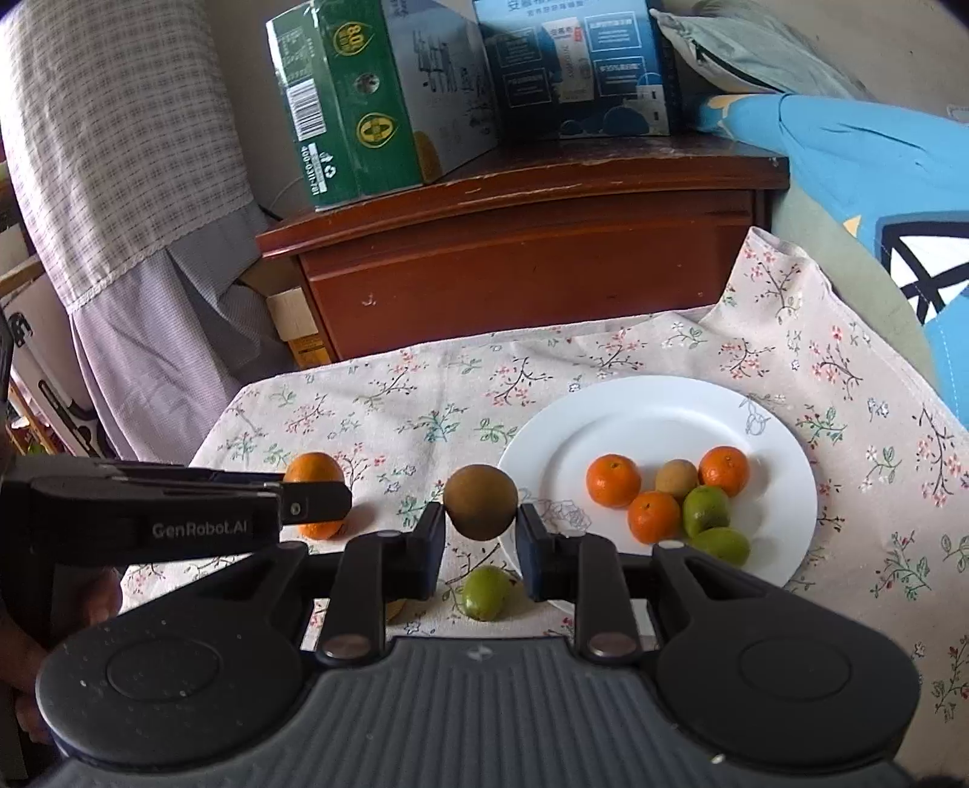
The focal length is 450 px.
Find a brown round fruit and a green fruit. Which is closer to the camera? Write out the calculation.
Brown round fruit: pixel (480, 500), depth ≈ 13.8 cm
Green fruit: pixel (485, 592), depth ≈ 22.2 cm
Comparison: 13.8 < 22.2
Answer: brown round fruit
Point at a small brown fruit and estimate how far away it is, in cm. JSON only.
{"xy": [677, 477], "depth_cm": 24.2}
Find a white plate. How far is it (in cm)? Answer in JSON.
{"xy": [654, 413], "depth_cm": 31.6}
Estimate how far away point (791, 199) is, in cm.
28.8
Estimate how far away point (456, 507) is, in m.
0.139
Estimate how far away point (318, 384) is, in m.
0.459
